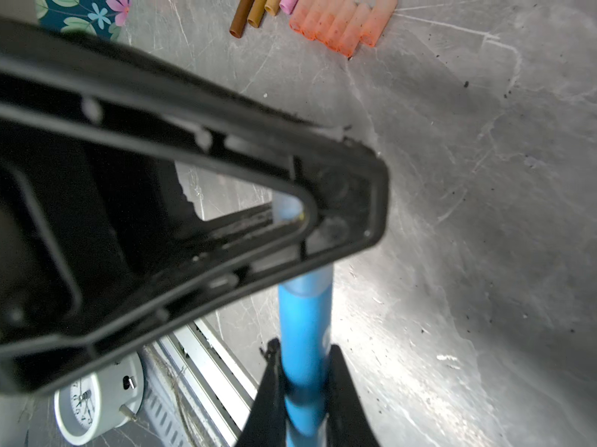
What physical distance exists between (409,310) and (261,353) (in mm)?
134

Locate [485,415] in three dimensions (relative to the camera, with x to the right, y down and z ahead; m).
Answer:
(0.115, 0.111, 0.157)

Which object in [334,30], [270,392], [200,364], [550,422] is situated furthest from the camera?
[200,364]

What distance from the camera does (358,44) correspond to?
0.703 feet

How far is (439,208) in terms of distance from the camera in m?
0.177

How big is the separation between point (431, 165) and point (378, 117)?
5.5 centimetres

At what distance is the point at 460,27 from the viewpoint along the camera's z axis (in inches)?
7.10

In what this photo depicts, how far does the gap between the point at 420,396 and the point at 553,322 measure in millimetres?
90

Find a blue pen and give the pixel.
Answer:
(305, 321)

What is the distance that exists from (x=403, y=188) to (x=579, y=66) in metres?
0.119

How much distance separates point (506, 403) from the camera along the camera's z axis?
15.3cm

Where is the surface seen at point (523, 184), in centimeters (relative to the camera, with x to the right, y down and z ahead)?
(14.2, -2.3, 15.7)

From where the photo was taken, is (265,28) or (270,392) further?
(265,28)

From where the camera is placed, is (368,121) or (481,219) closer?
(481,219)

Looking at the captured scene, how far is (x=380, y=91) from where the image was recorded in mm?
203

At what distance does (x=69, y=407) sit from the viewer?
280 millimetres

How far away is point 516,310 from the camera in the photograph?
15.4cm

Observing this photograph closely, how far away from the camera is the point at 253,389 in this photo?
232 millimetres
